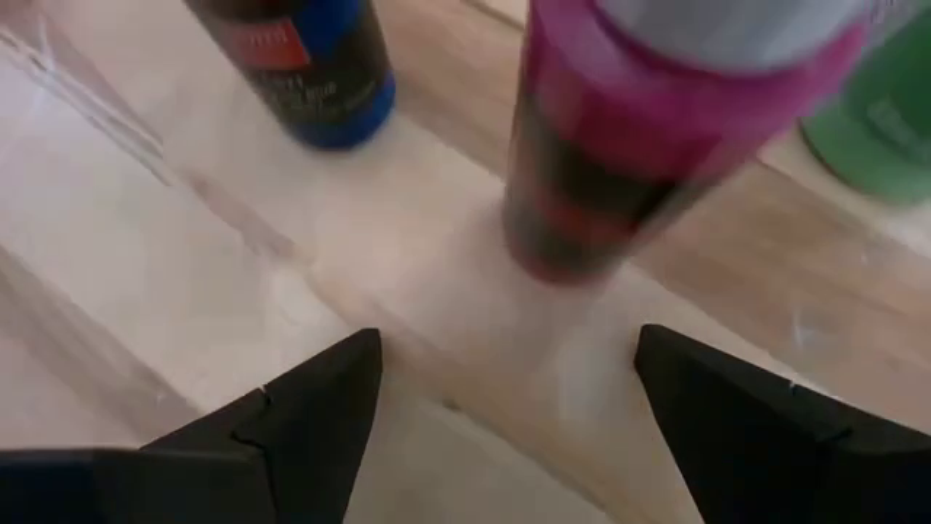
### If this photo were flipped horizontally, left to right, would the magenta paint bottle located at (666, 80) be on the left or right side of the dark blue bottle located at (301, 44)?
left

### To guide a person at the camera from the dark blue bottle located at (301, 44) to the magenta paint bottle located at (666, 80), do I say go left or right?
right

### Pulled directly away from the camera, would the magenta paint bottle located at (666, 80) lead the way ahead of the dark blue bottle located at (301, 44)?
no

